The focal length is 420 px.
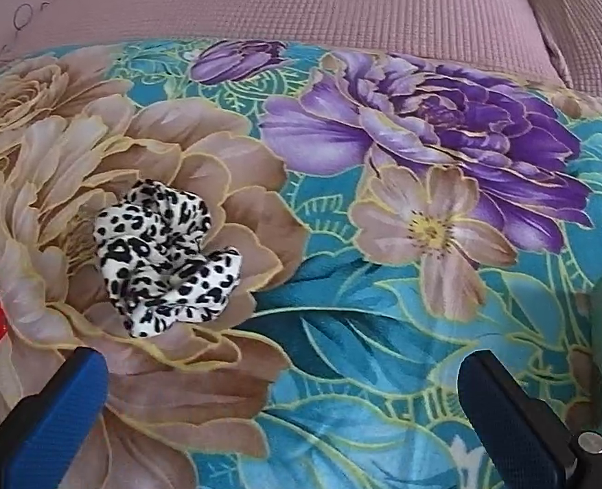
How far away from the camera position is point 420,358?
16.5 cm

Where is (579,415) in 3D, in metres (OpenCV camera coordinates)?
(0.117, 0.073, 0.139)

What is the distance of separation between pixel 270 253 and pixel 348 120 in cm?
10.2

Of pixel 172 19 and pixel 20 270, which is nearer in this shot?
pixel 20 270

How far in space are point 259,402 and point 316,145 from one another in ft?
0.473

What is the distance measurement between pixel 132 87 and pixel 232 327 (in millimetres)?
216

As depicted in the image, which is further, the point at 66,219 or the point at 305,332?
the point at 66,219

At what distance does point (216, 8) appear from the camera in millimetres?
371

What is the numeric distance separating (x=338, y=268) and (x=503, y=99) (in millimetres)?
170

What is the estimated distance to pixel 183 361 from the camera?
0.173 m

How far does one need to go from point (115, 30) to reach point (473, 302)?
0.429 metres

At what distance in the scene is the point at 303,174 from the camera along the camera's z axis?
0.226m

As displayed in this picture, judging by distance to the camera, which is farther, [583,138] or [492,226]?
[583,138]

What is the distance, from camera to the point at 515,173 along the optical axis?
0.212 m

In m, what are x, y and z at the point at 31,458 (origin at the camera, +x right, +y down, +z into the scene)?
(-0.055, 0.046, 0.067)

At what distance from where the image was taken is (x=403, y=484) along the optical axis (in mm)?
136

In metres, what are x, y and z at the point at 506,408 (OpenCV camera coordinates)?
(0.048, 0.039, 0.086)

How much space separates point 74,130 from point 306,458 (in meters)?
0.263

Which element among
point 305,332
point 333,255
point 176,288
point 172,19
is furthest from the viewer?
point 172,19

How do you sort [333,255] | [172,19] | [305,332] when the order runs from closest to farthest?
[305,332], [333,255], [172,19]

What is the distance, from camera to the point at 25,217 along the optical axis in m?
0.226

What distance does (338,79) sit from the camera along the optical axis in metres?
0.269

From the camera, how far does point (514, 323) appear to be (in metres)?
0.167
